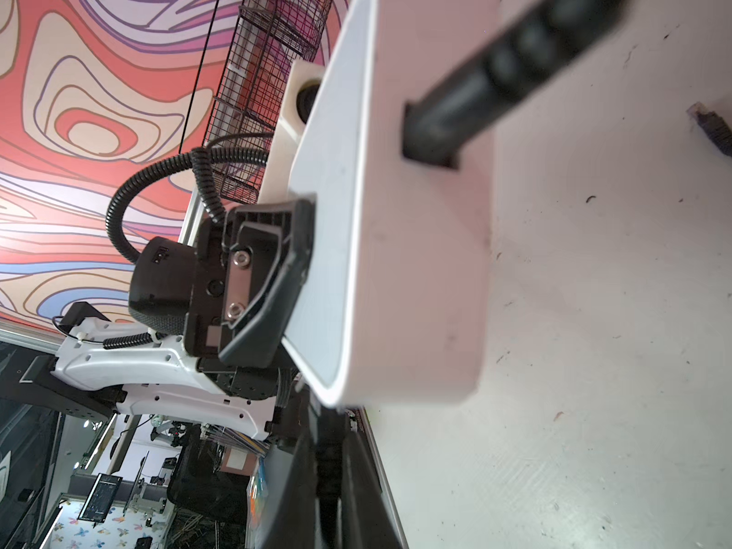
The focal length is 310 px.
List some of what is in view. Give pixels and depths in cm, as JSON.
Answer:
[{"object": "black ridged plug", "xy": [439, 128], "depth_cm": 4.2}]

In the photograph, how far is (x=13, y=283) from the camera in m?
0.55

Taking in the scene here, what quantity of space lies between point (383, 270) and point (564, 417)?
287 mm

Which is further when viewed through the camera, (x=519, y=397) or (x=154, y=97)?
(x=154, y=97)

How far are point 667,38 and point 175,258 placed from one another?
43.6cm

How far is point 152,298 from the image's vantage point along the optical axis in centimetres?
18.2

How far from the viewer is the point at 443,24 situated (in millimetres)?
50

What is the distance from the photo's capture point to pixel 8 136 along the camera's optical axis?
46.2 centimetres

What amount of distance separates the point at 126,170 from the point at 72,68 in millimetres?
166

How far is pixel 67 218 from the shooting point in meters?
0.53

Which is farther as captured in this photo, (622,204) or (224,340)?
(622,204)

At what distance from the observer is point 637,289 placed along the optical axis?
255mm

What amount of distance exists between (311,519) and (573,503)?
0.26 metres

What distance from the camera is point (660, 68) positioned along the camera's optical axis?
0.30 metres

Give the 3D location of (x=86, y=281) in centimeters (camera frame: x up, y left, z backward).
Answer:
(-1.4, 60.7, -58.9)

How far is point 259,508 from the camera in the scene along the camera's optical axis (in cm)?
74.1

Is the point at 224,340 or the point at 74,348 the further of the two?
the point at 74,348

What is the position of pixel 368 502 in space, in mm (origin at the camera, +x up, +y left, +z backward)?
(-46, 0, -67)
